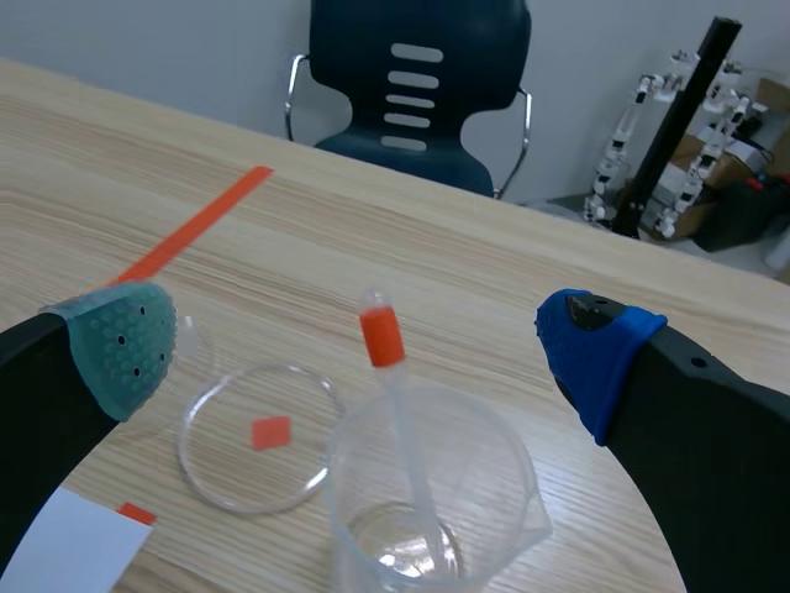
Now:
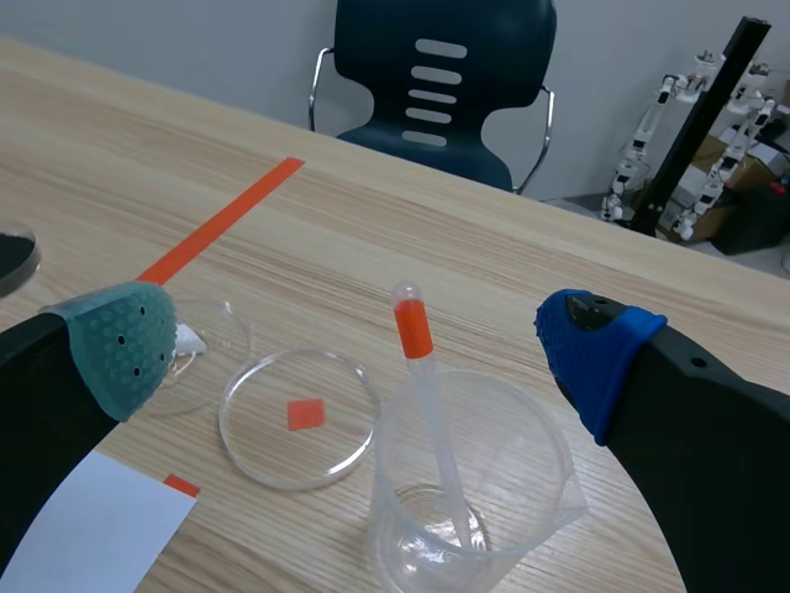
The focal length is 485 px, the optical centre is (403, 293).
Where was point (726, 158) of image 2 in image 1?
[704, 156]
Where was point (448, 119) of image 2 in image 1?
[427, 123]
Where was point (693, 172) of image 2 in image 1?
[672, 170]
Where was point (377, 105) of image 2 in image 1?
[355, 111]
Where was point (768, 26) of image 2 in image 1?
[739, 25]
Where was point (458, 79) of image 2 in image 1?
[435, 83]
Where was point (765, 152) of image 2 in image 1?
[742, 149]
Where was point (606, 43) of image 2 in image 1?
[582, 45]
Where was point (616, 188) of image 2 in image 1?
[597, 188]
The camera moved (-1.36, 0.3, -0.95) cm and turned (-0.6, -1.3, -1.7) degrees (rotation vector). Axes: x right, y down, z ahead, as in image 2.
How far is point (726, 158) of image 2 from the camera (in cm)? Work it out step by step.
Match in image 1: (704, 156)
Lens distortion: small
With the camera's turn undone = (704, 156) rotated by (0.6, 1.3, 1.7) degrees = (724, 158)
Shift in x = 724 - 726 = -2 px, too small to triangulate
Depth by eye ≈ 162.1 cm
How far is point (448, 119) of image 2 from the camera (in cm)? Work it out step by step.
Match in image 1: (427, 123)
Lens distortion: small
With the camera's turn undone = (427, 123) rotated by (0.6, 1.3, 1.7) degrees = (443, 118)
Shift in x = 443 - 448 = -5 px, too small to triangulate
Depth by eye ≈ 118.5 cm
